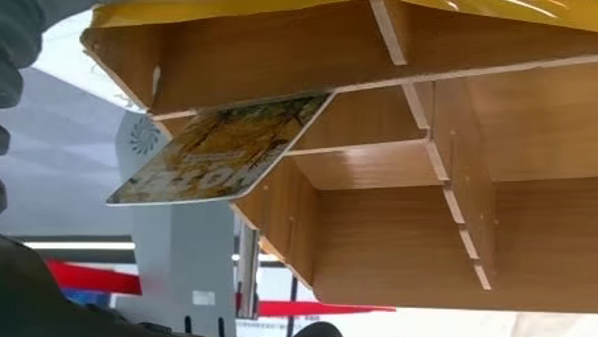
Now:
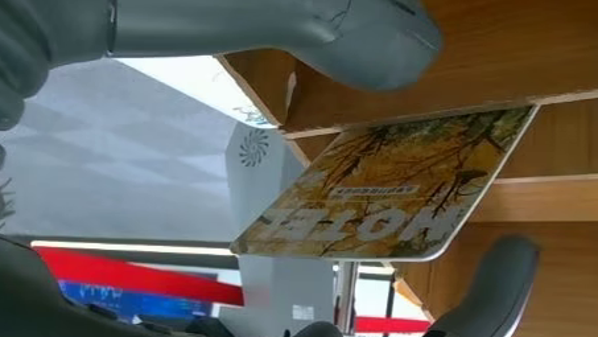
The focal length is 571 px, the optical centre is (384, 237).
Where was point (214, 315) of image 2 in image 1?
[112, 305]
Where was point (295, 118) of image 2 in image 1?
[159, 103]
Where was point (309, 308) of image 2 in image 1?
[210, 293]
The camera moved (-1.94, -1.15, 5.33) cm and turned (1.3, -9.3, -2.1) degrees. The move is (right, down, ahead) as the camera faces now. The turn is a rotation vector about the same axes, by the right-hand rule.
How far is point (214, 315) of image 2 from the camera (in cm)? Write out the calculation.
Same point in image 1: (112, 305)
Lens distortion: small
Corrected for the turn = (112, 305) rotated by (-1.3, 9.3, 2.1) degrees = (216, 306)
Parallax in y = 306 - 315 = -9 px, too small to triangulate
Estimated depth: about 122.7 cm
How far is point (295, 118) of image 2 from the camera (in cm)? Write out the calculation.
Same point in image 1: (159, 103)
Lens distortion: small
Corrected for the turn = (159, 103) rotated by (-1.3, 9.3, 2.1) degrees = (266, 117)
Parallax in x = 266 - 295 = -29 px
Pixels from centre = 266 - 384 = -118 px
Depth = (focal length * move right - pixels from centre * move ahead) / parallax = (571 * (-1.94) - (-118) * 5.33) / (-29) = (-1107.74 - (-628.94)) / (-29) = -478.8 / (-29) = 16.5 cm
